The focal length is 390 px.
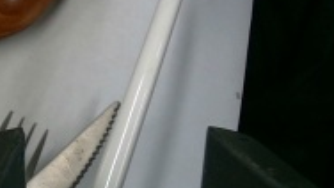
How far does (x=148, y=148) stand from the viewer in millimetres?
178

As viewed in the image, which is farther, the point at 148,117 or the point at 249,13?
the point at 249,13

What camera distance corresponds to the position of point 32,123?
0.543ft

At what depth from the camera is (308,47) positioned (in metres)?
0.263

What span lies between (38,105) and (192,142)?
0.074 m

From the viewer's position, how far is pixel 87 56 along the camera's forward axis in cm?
18.2

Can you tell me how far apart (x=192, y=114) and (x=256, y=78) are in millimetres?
78

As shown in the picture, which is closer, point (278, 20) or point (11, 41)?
point (11, 41)

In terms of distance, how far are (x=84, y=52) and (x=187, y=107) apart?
56 millimetres

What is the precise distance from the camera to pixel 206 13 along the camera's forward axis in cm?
20.7

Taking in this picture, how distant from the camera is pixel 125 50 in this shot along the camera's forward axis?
0.618 feet

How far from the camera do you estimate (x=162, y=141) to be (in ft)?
0.594

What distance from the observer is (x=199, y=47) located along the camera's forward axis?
20.0 centimetres

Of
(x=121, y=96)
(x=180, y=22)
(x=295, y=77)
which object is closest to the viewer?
(x=121, y=96)

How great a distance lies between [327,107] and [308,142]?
2.5cm

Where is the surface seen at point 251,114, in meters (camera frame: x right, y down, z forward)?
(0.049, 0.013, 0.248)

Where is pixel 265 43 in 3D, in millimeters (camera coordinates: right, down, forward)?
(59, -30, 260)
